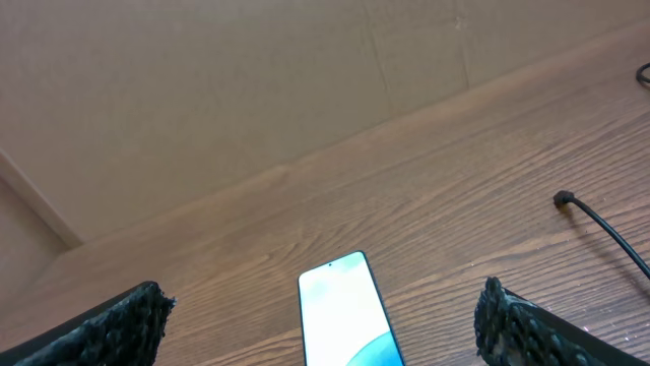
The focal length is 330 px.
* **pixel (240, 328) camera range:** 326mm.
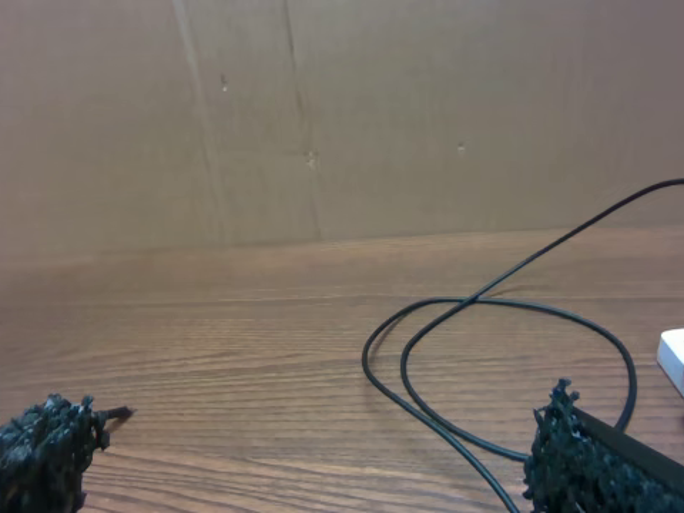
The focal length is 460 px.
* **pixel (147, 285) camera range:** 602mm.
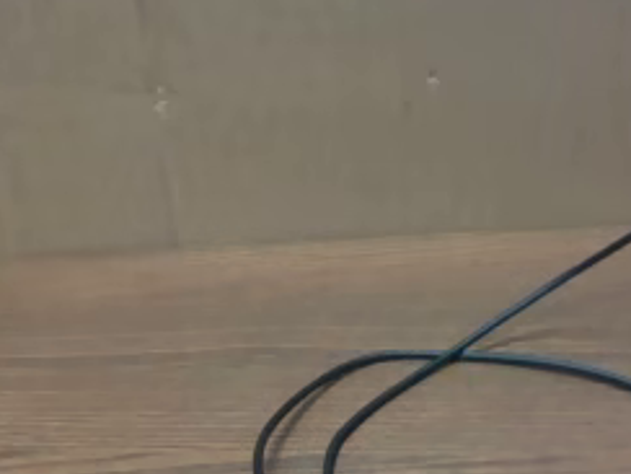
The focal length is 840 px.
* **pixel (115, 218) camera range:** 645mm.
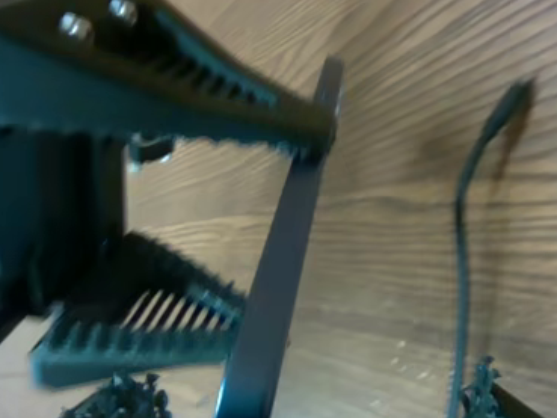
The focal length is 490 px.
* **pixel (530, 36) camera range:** 204mm.
